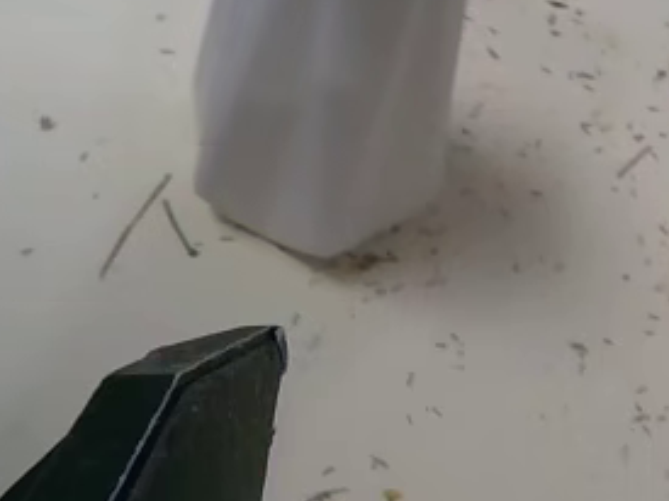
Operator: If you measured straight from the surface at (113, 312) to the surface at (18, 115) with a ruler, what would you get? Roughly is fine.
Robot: ~70 mm
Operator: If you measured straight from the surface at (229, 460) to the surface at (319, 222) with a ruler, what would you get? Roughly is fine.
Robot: ~197 mm
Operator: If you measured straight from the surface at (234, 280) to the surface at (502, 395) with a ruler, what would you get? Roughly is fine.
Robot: ~90 mm
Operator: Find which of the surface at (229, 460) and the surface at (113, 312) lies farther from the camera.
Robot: the surface at (113, 312)
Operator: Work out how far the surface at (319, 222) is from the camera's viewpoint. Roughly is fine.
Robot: ~284 mm
